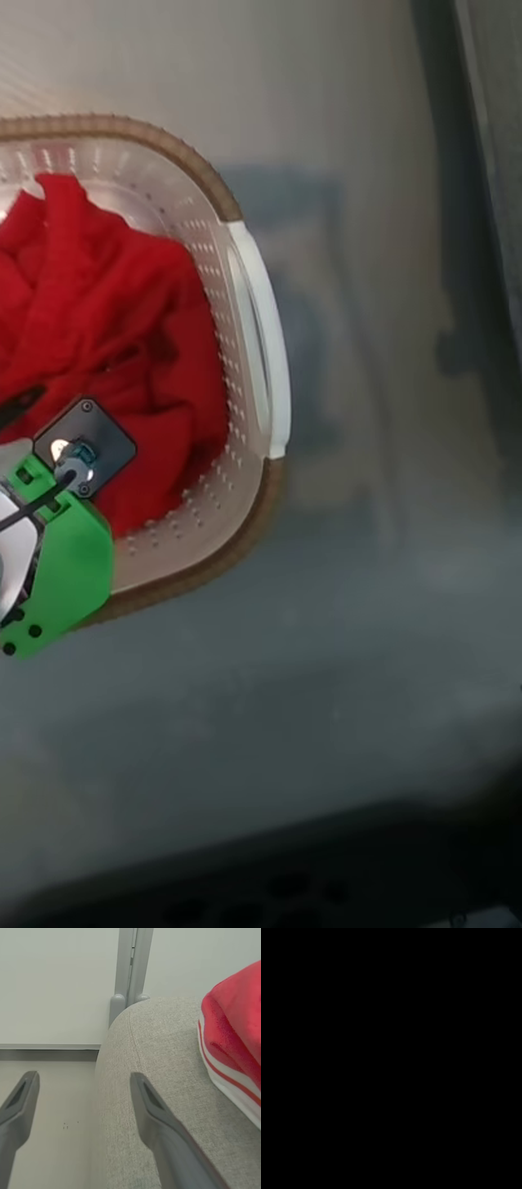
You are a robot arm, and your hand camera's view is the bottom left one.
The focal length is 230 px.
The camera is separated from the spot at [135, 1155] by 16.8 centimeters.
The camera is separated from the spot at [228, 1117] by 16.6 centimeters.
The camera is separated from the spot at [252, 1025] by 12.6 centimeters.
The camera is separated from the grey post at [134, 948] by 56.1 centimeters.
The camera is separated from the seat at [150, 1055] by 23.5 centimeters.
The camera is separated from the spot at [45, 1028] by 63.4 centimeters.
